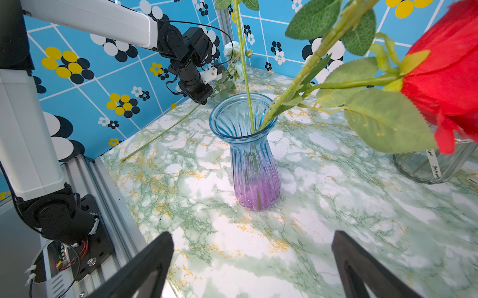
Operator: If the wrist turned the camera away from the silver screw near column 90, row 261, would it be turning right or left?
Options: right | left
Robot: right
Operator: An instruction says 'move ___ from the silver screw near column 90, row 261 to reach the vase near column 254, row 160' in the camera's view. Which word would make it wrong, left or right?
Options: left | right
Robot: left
